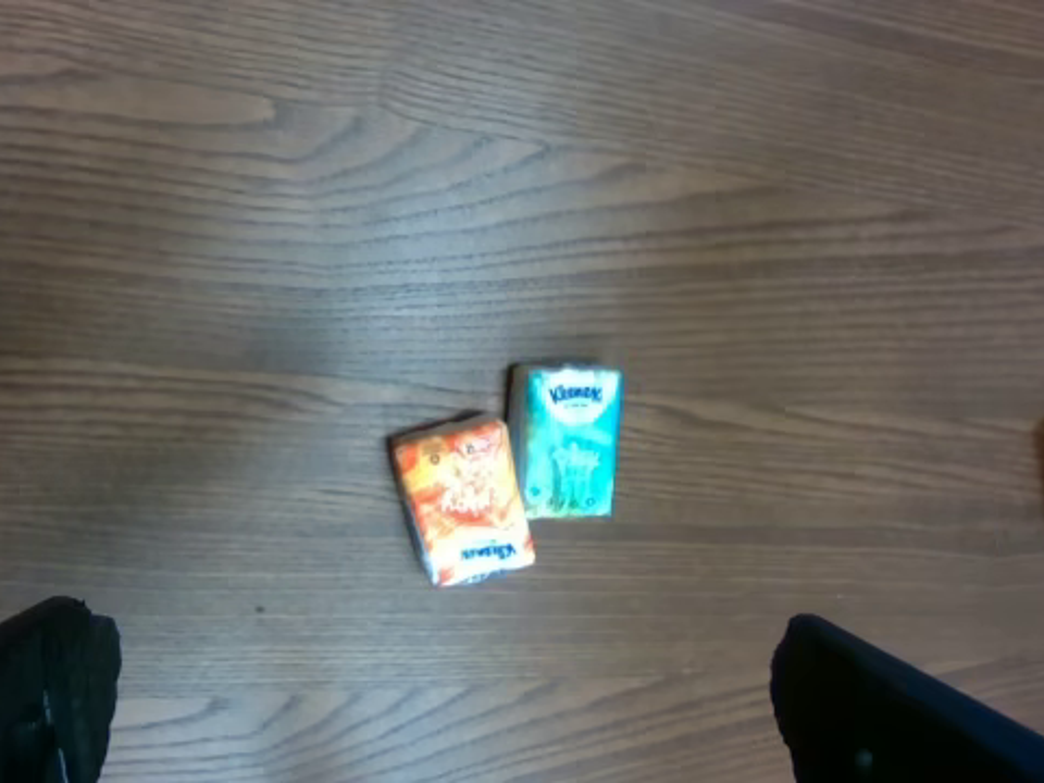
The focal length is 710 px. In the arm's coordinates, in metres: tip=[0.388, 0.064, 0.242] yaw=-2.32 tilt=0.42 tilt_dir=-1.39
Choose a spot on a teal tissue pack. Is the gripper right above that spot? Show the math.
Teal tissue pack: at (564, 394)
Spot straight below the gripper: (304, 399)
Error right in the image ~ 0.119 m
Error up in the image ~ 0.004 m
Image right, in the arm's axes = (cos(yaw), sin(yaw)) = (cos(-2.32), sin(-2.32)) = (-0.681, -0.732)
Image up, in the arm's axes = (-sin(yaw), cos(yaw)) = (0.732, -0.681)
Move = error right * image right + error up * image up = 0.119 * (-0.681, -0.732) + 0.004 * (0.732, -0.681) = (-0.078, -0.090) m
Goal = tip + move = (0.388, 0.064) + (-0.078, -0.090) = (0.310, -0.026) m
Distance to move = sqrt((-0.078)**2 + (-0.090)**2) = 0.119 m
Lined up (within 0.02 m)? 0.119 >= 0.02, so no
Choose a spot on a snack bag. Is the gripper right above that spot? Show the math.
Snack bag: at (453, 464)
Spot straight below the gripper: (304, 399)
Error right in the image ~ 0.065 m
Error up in the image ~ -0.027 m
Image right, in the arm's axes = (cos(yaw), sin(yaw)) = (cos(-2.32), sin(-2.32)) = (-0.681, -0.732)
Image up, in the arm's axes = (-sin(yaw), cos(yaw)) = (0.732, -0.681)
Move = error right * image right + error up * image up = 0.065 * (-0.681, -0.732) + (-0.027) * (0.732, -0.681) = (-0.064, -0.029) m
Goal = tip + move = (0.388, 0.064) + (-0.064, -0.029) = (0.324, 0.035) m
Distance to move = sqrt((-0.064)**2 + (-0.029)**2) = 0.070 m
Lined up (within 0.02 m)? 0.070 >= 0.02, so no
